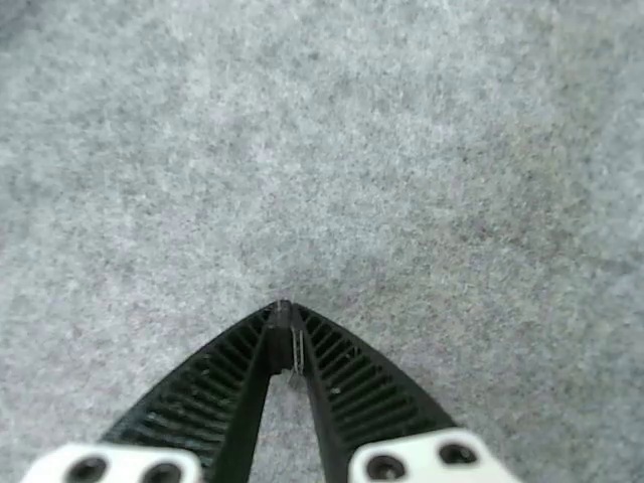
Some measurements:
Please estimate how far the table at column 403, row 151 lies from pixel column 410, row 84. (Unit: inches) 0.7 in
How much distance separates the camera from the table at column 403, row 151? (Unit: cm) The camera is 12.2 cm from the table at column 403, row 151.
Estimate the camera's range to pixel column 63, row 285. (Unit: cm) Its depth is about 12.2 cm.
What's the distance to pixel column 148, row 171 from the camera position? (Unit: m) Pixel column 148, row 171 sits about 0.122 m away.
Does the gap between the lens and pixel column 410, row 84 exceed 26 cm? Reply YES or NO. NO
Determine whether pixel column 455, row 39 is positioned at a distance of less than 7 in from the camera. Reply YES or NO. YES
